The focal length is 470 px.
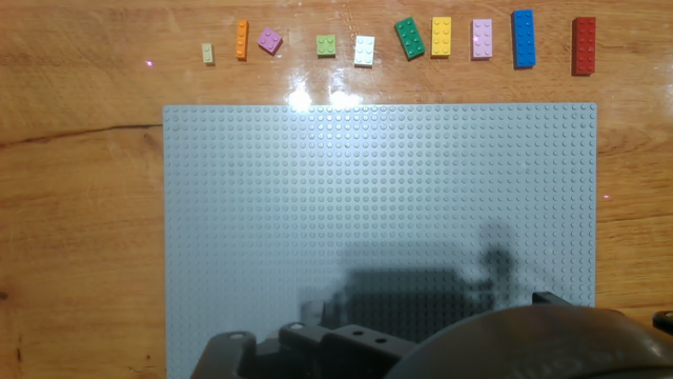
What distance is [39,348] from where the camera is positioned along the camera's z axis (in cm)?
43.1

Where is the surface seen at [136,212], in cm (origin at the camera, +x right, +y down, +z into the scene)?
(-18.5, 1.8, 42.7)

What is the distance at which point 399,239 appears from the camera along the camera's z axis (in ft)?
1.39

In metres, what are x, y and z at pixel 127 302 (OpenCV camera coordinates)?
(-0.194, 0.100, 0.429)

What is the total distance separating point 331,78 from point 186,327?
0.26m

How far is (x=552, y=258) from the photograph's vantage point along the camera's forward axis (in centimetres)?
42.3

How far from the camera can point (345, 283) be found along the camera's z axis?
424 mm

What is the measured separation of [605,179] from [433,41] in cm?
19.5

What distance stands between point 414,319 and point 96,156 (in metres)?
0.32

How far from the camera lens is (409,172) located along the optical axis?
422 mm

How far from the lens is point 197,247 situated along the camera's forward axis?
0.43 metres

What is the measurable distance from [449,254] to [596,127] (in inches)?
6.76

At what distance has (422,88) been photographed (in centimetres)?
42.4

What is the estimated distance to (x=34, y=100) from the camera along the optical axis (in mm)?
425

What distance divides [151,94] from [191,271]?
0.16 meters

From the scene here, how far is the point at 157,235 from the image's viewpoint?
427 millimetres

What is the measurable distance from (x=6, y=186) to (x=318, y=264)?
0.944 ft

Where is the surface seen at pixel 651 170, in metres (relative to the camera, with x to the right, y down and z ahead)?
(0.274, -0.019, 0.424)
